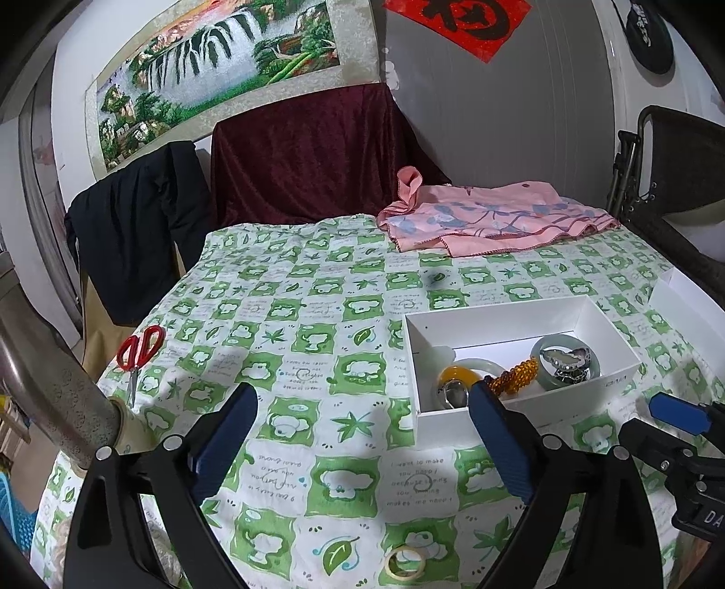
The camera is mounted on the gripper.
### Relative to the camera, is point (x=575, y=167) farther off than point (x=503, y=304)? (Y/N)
Y

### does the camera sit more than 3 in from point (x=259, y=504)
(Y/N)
Y

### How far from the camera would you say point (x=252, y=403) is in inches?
4.0 in

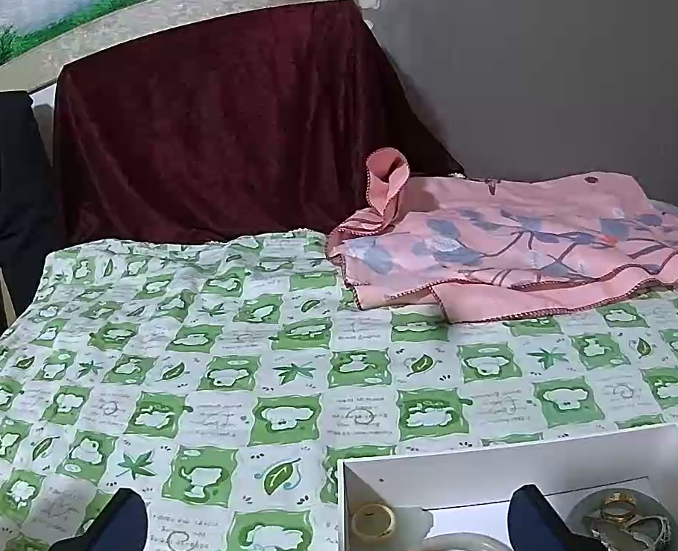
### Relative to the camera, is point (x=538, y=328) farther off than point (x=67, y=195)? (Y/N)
N

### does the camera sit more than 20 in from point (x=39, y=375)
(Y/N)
N

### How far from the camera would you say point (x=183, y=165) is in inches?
21.7 in

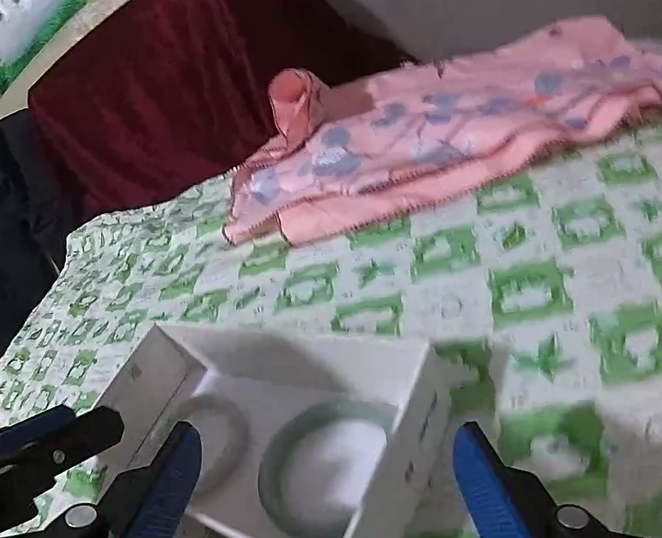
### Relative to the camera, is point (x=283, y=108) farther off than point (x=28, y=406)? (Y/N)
Y

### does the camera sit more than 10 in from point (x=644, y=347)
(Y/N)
N

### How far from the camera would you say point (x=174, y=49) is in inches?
18.8 in

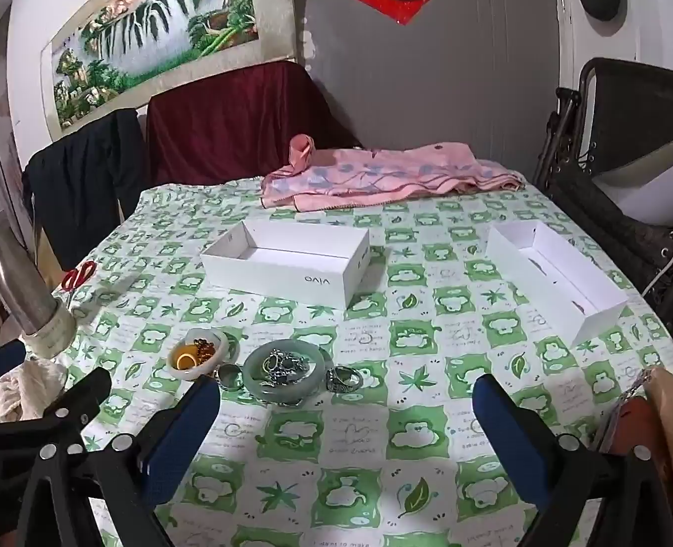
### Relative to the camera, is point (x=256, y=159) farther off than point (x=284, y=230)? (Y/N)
Y

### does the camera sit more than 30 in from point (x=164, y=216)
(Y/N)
N

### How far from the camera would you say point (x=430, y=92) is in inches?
28.9 in

